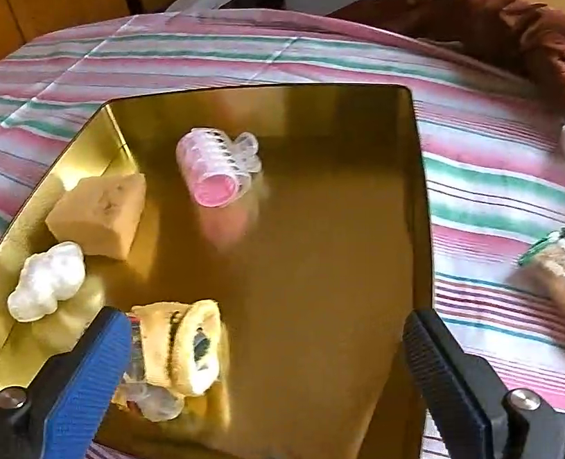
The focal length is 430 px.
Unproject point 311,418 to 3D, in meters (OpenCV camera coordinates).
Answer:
(0.016, 0.102, 0.214)

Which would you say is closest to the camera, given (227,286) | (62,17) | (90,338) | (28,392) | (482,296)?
(28,392)

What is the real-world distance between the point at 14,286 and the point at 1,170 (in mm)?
226

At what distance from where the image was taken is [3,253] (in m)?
0.258

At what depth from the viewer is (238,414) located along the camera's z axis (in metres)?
0.219

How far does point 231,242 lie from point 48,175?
0.159 m

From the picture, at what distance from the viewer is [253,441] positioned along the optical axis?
20.9 centimetres

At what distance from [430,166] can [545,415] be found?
0.898 ft

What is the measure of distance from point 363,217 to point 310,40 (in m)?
0.292

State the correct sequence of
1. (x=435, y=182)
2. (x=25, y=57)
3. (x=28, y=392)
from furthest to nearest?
1. (x=25, y=57)
2. (x=435, y=182)
3. (x=28, y=392)

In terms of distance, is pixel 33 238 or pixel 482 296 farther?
pixel 33 238

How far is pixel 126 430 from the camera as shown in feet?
0.710

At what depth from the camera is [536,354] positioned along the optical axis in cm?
20.8

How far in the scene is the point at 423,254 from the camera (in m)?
0.232

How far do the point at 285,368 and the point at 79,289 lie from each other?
0.163 metres

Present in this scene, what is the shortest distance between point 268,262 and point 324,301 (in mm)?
48

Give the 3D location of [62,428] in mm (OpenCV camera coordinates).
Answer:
(-43, 41, 71)

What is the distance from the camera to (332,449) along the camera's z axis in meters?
0.200

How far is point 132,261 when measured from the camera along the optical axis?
0.982ft

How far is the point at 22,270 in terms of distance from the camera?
255 mm

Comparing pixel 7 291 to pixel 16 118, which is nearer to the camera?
pixel 7 291

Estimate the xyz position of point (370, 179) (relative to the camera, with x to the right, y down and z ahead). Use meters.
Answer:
(0.067, -0.038, 0.319)

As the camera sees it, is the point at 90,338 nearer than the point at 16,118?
Yes
